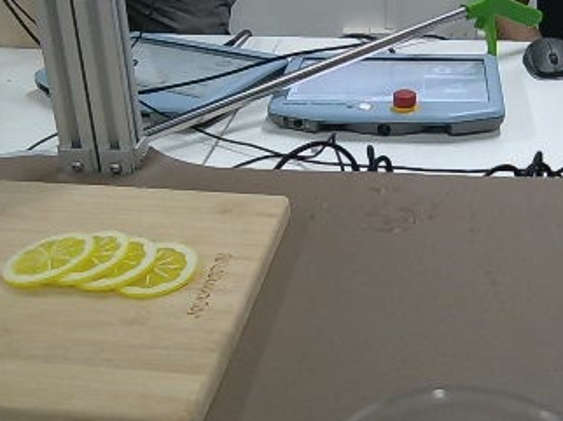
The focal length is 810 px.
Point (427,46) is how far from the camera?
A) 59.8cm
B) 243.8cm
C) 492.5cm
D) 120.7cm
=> D
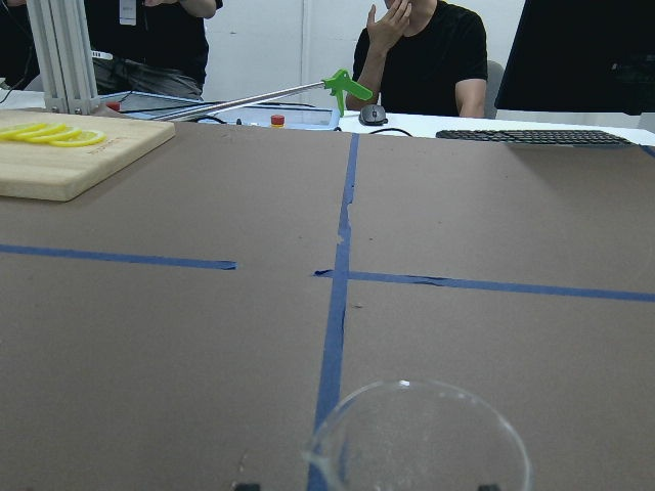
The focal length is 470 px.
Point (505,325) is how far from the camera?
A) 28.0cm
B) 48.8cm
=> A
